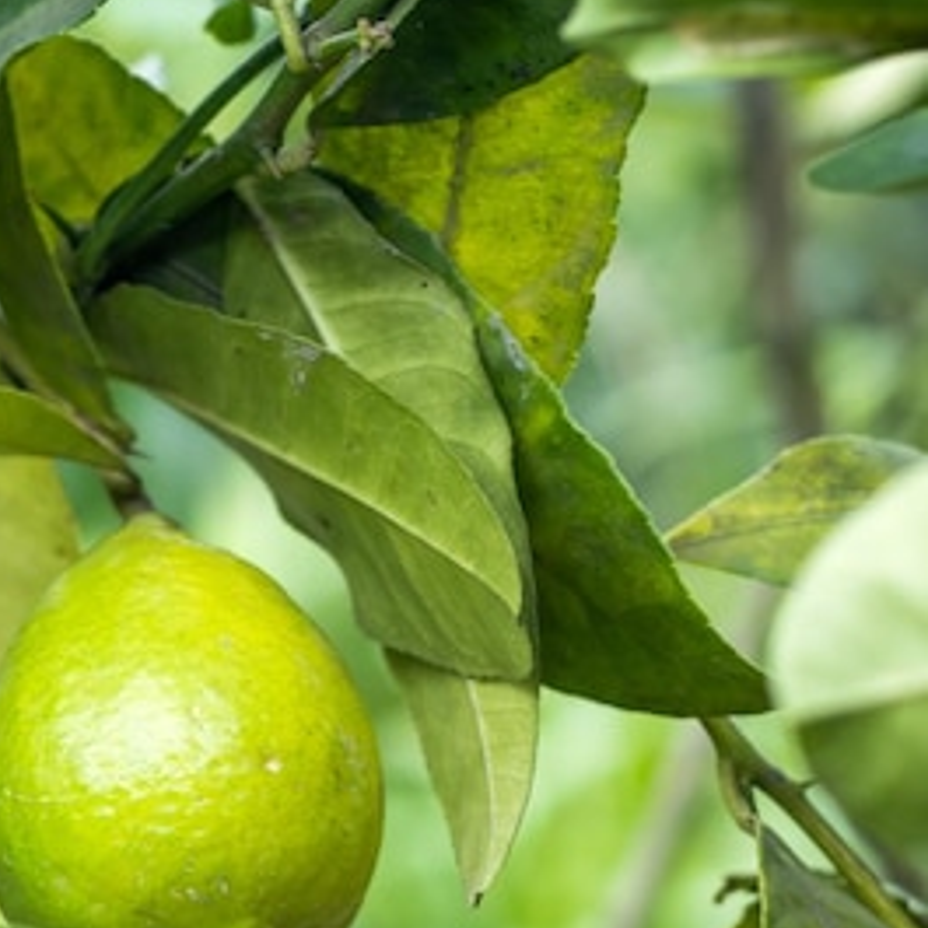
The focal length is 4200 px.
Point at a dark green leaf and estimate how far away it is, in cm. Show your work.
Location: (341, 474)
Opposite edges: (117, 288), (530, 649)
Size in the image = sqrt((530 - 117)**2 + (649 - 288)**2) = 549 px
Physical size ~ 8.3 cm
Distance = focal length * physical size / size in the image = 4200 * 8.3 / 549 = 63.5 cm
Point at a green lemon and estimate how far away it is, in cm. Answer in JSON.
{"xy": [176, 775], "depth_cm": 62.9}
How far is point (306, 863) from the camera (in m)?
0.631
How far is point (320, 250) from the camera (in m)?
0.646
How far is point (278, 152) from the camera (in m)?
0.640
